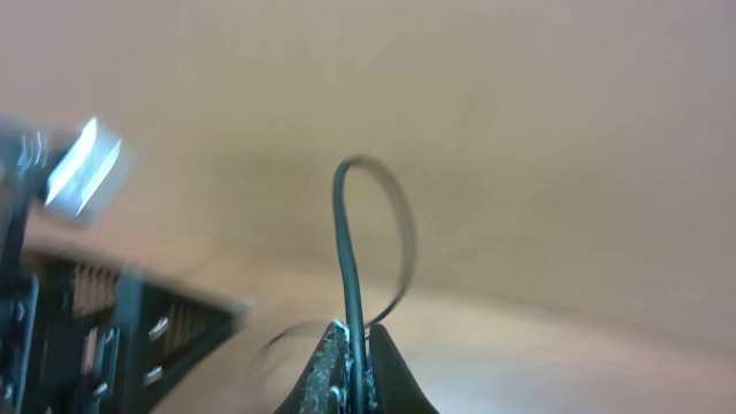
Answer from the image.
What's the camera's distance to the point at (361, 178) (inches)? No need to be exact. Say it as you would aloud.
Sixteen inches.
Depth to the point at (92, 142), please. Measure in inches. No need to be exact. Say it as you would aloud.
Seven inches.
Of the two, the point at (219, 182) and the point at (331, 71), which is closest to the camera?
The point at (331, 71).
